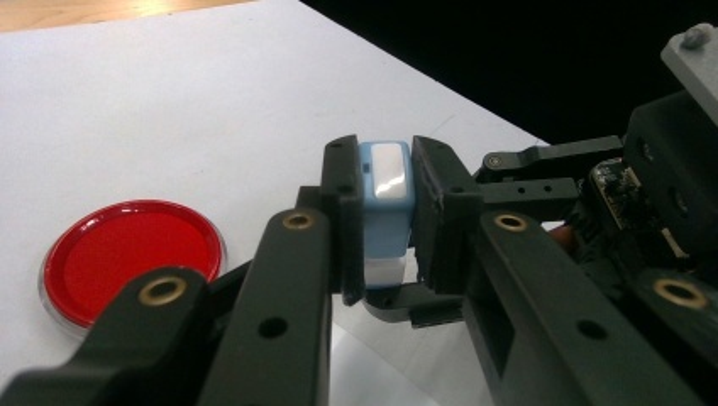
Give me the range from the camera to point <48, 58>. In millimetres, please.
=> 277
What's the as-the-crow-flies distance from the shallow round dish seen at <131, 261> to point <419, 229>, in millimetres?
=> 151
How much distance separates the camera from point <2, 142>, in millimetres?
=> 216
Does point <283, 32> appear deeper in the image than the shallow round dish seen at <131, 261>? True or false?
=> true
Please estimate how far point <283, 32> lies from point <166, 232>. In millimetres, please.
=> 320
Report the point-to-point distance between point <48, 58> and point <358, 237>. In millimetres, please.
=> 324
Along the viewing direction, how far away is point <419, 229>, in millimetres?
=> 100
Which is closer to where the photo was taken from, point <551, 286> or point <358, 237>?
=> point <551, 286>
